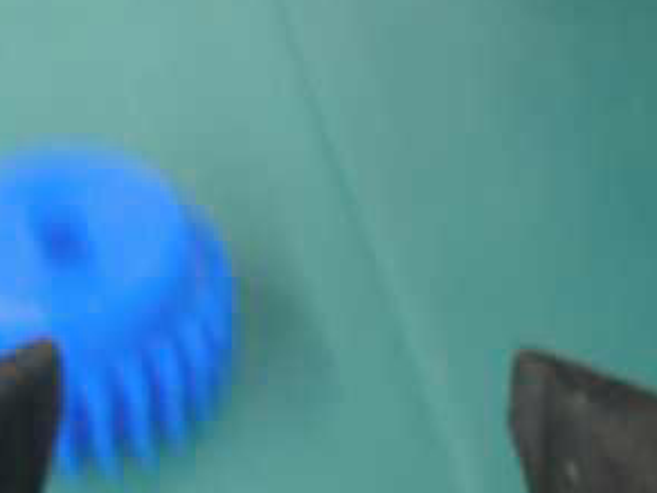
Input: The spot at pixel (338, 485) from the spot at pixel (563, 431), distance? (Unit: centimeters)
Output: 20.6 cm
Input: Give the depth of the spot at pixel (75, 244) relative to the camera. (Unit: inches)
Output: 13.3 in
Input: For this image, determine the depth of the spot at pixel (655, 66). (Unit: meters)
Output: 0.464 m
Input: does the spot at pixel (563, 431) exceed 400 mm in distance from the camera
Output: no
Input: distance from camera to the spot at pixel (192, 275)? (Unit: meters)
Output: 0.339 m
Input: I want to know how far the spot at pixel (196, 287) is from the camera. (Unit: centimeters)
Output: 34.1 cm
